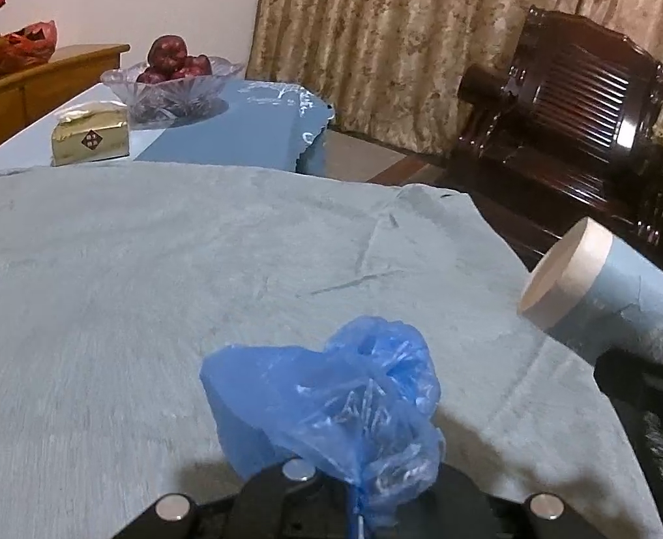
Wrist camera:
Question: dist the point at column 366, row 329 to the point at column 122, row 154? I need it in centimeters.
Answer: Approximately 50.1 cm.

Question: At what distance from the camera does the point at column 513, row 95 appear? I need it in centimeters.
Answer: It's roughly 147.9 cm from the lens.

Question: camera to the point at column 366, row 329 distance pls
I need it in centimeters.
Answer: Its depth is about 14.2 cm.

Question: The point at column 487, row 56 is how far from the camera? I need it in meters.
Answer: The camera is 1.666 m from the point at column 487, row 56.

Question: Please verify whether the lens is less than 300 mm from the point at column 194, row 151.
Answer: no

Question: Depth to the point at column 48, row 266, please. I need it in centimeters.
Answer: About 30.4 cm from the camera.

